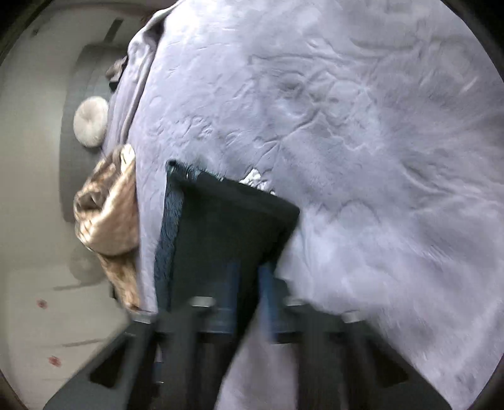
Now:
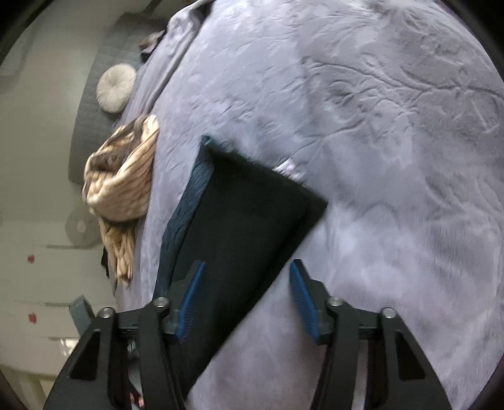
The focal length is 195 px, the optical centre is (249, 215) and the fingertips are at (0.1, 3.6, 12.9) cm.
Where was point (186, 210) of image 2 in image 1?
[167, 240]
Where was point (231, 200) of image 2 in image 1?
[204, 224]
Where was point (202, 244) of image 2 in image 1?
[190, 271]
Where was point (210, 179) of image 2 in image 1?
[183, 205]
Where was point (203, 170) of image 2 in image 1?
[174, 198]
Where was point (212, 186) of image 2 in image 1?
[185, 212]
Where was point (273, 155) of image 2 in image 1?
[238, 166]
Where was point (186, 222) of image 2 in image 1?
[170, 251]
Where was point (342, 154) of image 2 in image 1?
[304, 153]
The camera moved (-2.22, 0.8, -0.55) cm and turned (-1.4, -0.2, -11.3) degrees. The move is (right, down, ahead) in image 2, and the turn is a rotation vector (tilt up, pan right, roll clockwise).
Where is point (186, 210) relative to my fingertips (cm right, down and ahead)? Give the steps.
Match in image 1: (167, 240)
Lens distortion: too large to triangulate
Estimated depth ≈ 20.8 cm
Right of the camera ≈ -7.1 cm
Down from the camera ≈ -0.5 cm
From the fingertips = (right, down, depth) - fingertips = (-7.1, -0.5, 20.8) - (0.1, 3.6, 12.9) = (-7.2, -4.1, 7.9) cm
Between the fingers? no
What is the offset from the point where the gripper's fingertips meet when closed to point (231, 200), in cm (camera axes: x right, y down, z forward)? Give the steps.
Match in image 1: (204, 224)
Lens distortion: small
With the camera's turn undone = (204, 224) rotated by (1.4, 0.2, 11.3) degrees = (204, 210)
Shift in x = 204 - 231 = -27 px
Pixels from centre = 204 - 249 = -45 px
Depth = (focal length × move right - pixels from centre × move ahead) / shift = (195 × (-2.22) - (-45) × (-0.55)) / (-27) = (-432.9 - 24.75) / (-27) = -457.65 / (-27) = 16.9 cm
Right of the camera = (x - centre x) × depth / focal length = (231 - 249) × 16.9 / 195 = -1.6 cm
Down from the camera = (y - centre y) × depth / focal length = (200 - 215) × 16.9 / 195 = -1.3 cm
From the fingertips = (right, down, depth) - fingertips = (-1.6, -1.3, 16.9) - (0.1, 3.6, 12.9) = (-1.7, -4.9, 4.0) cm
Between the fingers? no
